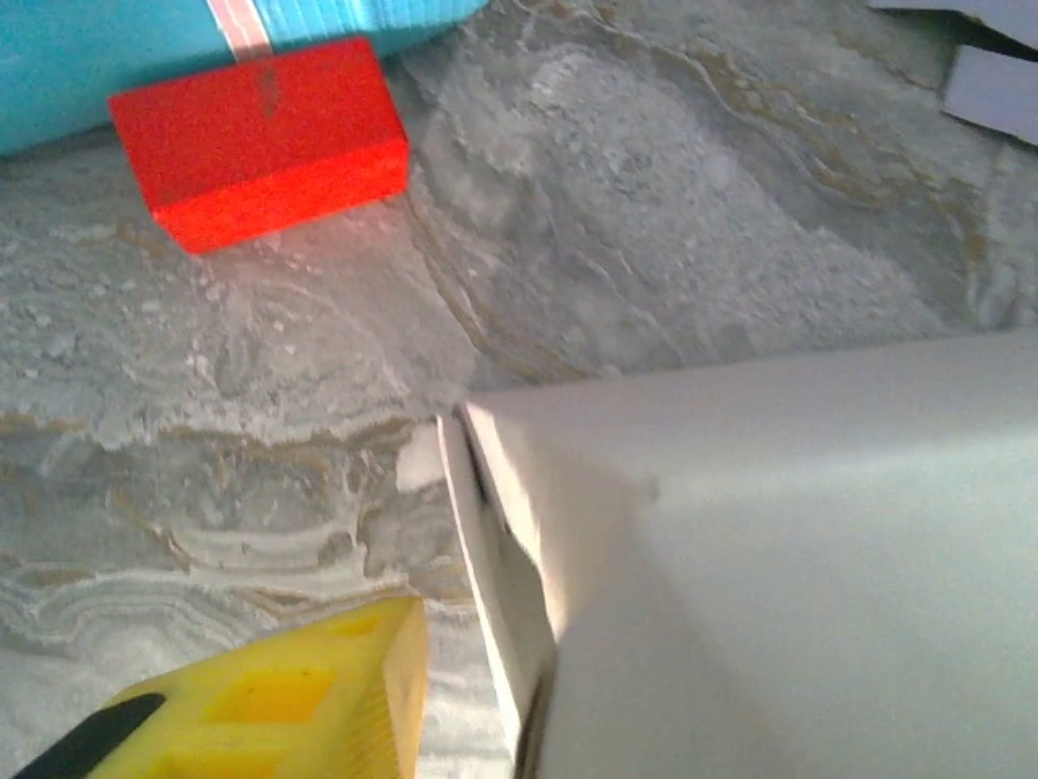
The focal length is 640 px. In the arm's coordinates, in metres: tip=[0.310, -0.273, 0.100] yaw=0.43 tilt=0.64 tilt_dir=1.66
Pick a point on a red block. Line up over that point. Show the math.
Red block: at (247, 150)
Going straight down, the gripper lands at: (463, 565)
Error right in the image: about -0.054 m
Error up in the image: about 0.095 m
Image right, in the arm's axes = (cos(yaw), sin(yaw)) = (cos(0.43), sin(0.43)) = (0.909, 0.417)
Image up, in the arm's axes = (-sin(yaw), cos(yaw)) = (-0.417, 0.909)
Move = error right * image right + error up * image up = -0.054 * (0.909, 0.417) + 0.095 * (-0.417, 0.909) = (-0.089, 0.064) m
Goal = tip + move = (0.310, -0.273) + (-0.089, 0.064) = (0.221, -0.209) m
Length of the move = sqrt((-0.089)^2 + 0.064^2) = 0.110 m
Lined up before the move (within 0.02 m)? 0.110 >= 0.02, so no
